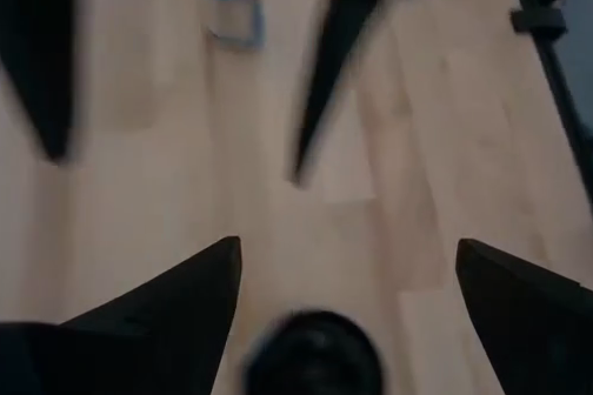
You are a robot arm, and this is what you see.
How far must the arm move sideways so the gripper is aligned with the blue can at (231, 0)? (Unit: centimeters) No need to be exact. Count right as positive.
-8

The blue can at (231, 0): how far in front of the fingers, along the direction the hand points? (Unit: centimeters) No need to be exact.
24

